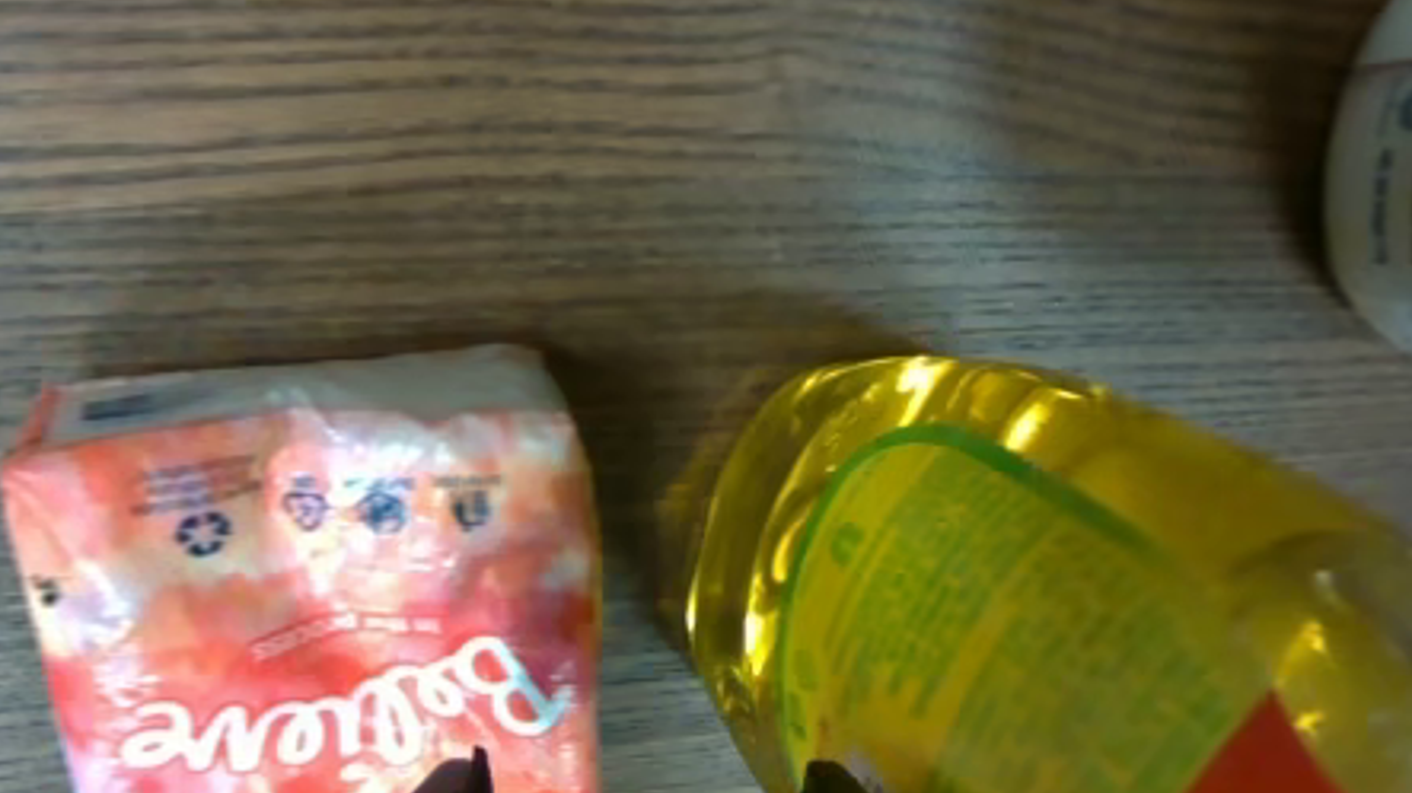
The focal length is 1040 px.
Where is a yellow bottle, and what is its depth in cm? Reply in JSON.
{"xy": [1018, 593], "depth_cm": 8.5}
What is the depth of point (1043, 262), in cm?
13.8
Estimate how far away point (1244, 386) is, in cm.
15.4
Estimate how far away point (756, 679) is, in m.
0.118
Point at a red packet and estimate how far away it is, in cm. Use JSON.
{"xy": [304, 530], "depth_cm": 9.7}
